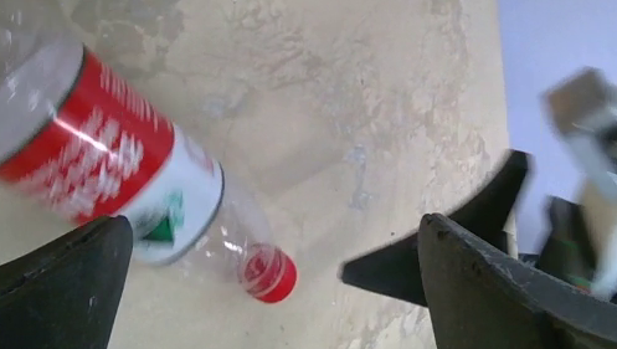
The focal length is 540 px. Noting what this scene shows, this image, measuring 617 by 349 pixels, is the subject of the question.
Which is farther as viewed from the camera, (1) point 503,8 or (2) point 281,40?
(1) point 503,8

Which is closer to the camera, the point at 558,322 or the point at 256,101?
the point at 558,322

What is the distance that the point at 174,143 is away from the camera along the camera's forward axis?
237 millimetres

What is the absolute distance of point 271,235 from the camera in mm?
374

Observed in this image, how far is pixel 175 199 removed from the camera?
23.6 cm

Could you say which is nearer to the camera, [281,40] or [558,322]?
[558,322]

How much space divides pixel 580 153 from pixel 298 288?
25.5 centimetres

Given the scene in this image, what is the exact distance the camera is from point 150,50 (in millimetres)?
290

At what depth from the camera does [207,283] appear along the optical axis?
1.095ft

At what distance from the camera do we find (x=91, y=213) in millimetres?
219

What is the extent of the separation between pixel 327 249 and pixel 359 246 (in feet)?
0.148

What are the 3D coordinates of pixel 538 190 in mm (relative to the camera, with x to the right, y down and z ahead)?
(323, 22, 760)

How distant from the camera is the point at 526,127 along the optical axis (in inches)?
29.03

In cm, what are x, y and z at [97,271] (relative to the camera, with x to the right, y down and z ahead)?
(-4.9, 2.2, 12.4)

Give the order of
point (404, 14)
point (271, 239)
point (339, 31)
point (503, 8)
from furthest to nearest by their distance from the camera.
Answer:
point (503, 8) → point (404, 14) → point (339, 31) → point (271, 239)

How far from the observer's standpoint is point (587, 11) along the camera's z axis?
641 mm

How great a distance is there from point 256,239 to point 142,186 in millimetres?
148

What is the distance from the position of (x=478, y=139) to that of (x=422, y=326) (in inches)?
9.05

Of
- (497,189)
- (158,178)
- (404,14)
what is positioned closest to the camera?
(158,178)

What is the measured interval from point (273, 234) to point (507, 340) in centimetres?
29.1

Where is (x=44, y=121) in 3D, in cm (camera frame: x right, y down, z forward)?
(-9.8, -2.0, 19.4)

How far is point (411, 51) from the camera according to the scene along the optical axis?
50.8cm

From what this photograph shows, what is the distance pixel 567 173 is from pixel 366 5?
434 millimetres
